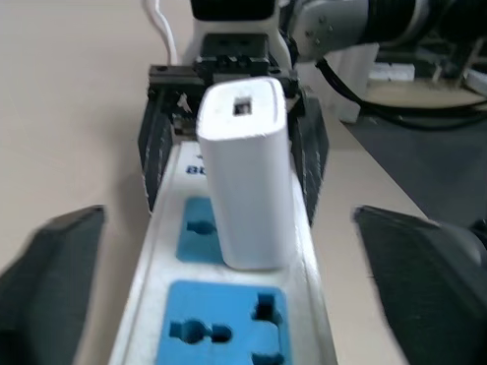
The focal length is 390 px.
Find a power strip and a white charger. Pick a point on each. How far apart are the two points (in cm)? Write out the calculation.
Power strip: pixel (182, 269), depth ~ 11.5 cm
White charger: pixel (241, 124), depth ~ 10.3 cm
Offset across the image ~ 4.4 cm
Depth offset = 11.5 - 10.3 = 1.2 cm
Straight-line distance = sqrt(offset across the image**2 + depth offset**2) = sqrt(4.4**2 + 1.2**2) = 4.6 cm
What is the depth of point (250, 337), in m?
0.10
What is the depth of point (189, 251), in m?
0.12
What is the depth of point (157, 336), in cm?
9.7
